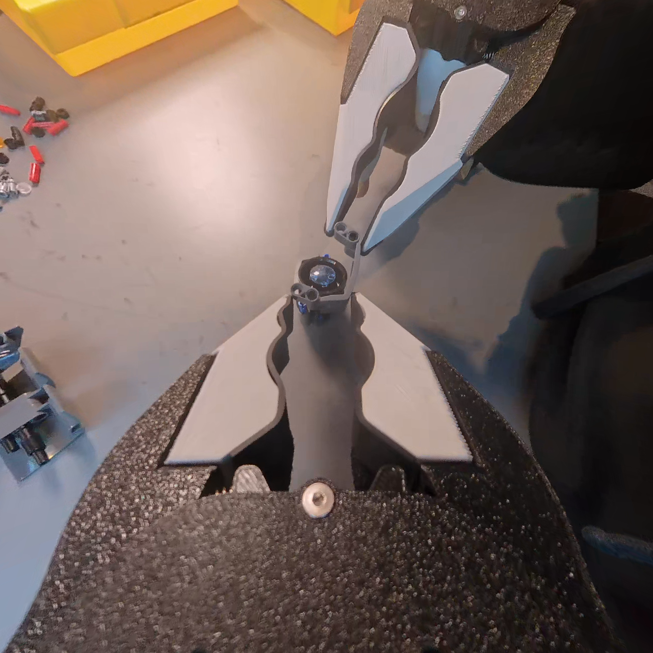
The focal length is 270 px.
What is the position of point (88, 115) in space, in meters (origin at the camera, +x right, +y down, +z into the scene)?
(-0.202, -0.179, 0.232)

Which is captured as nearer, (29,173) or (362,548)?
(362,548)

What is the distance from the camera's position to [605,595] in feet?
0.433

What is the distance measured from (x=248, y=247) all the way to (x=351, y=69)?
0.401 ft

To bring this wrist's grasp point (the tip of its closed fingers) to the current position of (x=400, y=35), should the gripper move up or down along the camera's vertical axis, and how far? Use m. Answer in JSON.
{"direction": "up", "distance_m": 0.128}

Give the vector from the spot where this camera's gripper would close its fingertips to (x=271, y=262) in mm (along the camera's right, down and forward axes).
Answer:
(-42, -34, 54)

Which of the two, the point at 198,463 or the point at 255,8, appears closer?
the point at 198,463

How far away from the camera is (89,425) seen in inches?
6.43

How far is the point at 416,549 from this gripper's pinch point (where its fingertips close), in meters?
0.120

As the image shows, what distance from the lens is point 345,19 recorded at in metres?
0.277

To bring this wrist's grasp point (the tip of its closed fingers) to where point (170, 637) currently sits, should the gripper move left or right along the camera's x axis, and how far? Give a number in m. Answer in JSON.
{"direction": "left", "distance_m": 0.021}

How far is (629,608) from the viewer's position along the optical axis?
0.401 ft

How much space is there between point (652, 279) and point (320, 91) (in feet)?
0.988

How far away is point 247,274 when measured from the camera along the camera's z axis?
20.2 centimetres

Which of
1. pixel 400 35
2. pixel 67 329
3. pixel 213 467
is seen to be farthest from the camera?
pixel 67 329

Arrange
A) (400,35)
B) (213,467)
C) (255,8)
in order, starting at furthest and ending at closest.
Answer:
1. (255,8)
2. (400,35)
3. (213,467)

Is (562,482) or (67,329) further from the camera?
(67,329)

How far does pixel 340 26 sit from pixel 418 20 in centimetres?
21.7

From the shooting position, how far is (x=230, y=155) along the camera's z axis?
233mm

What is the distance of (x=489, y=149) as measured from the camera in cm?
24.8

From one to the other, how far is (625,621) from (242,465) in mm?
194

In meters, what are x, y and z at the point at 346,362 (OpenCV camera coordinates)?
(0.014, 0.025, 0.188)

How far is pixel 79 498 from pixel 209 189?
221 mm

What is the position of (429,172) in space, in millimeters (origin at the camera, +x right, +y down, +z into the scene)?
(52, -78, 138)

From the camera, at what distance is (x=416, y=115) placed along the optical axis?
0.572 feet

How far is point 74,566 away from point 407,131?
0.250 meters

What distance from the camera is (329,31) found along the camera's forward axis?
289 mm
